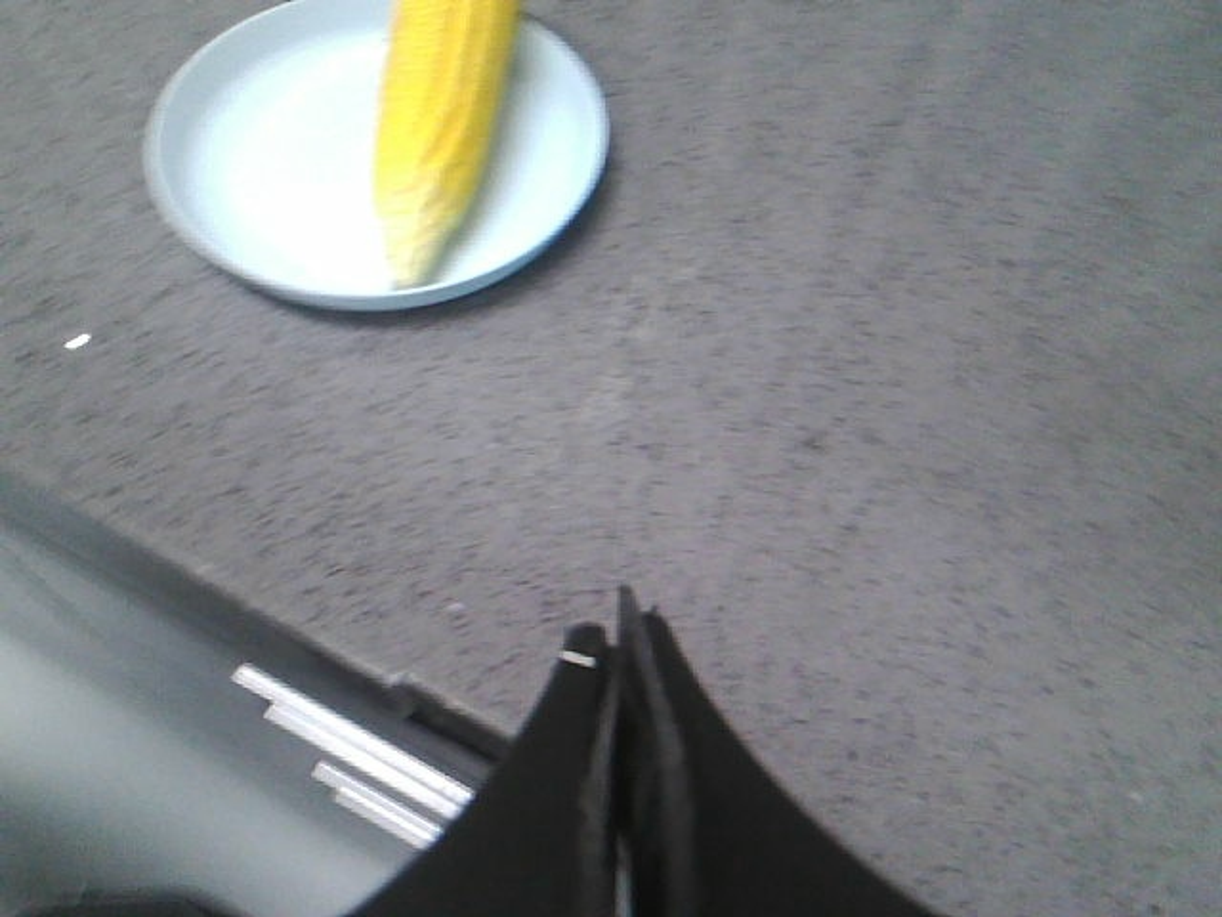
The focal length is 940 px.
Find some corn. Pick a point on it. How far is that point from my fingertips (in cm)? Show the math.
Where the fingertips would meet: at (629, 694), depth: about 11.7 cm
Corn: at (451, 46), depth: about 38.2 cm
Ahead = object depth - fingertip depth = 38.2 - 11.7 = 26.5 cm
Right of the fingertips: about -6.5 cm
Down from the fingertips: about -18.9 cm
Distance = sqrt(ahead^2 + right^2 + down^2) = sqrt(26.5^2 + (-6.5)^2 + (-18.9)^2) = 33.2 cm
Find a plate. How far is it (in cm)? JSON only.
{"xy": [264, 123], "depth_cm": 41.6}
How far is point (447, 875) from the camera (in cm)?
6.6
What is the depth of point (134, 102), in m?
0.42
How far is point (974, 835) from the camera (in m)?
0.28
